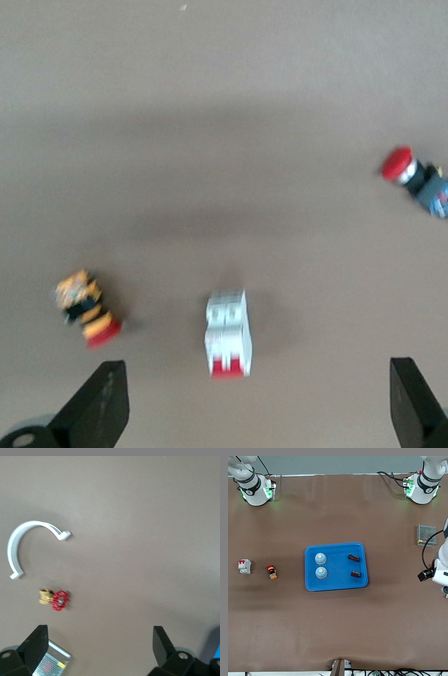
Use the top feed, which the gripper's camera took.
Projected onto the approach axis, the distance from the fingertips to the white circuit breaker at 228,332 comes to 11in.
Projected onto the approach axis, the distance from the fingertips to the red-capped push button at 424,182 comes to 11in.
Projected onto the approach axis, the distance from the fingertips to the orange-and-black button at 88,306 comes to 11in.
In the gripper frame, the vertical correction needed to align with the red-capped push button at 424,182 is 2in up.
